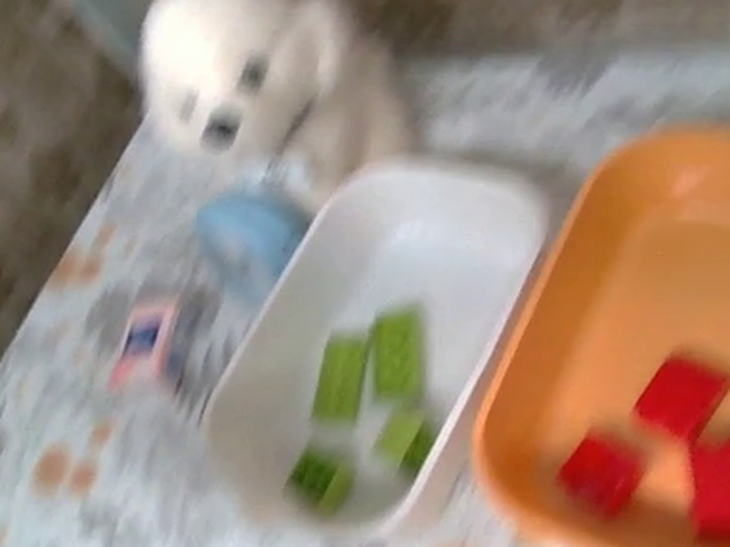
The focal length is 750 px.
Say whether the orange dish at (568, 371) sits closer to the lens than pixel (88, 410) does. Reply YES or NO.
YES.
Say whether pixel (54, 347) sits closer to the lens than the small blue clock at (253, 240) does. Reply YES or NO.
NO.
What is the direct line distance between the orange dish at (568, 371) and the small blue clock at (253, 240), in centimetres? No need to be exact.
22 cm.
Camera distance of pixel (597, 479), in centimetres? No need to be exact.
39 cm.
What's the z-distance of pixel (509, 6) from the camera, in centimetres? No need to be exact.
62 cm.
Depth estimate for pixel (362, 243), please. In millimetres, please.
544 mm.
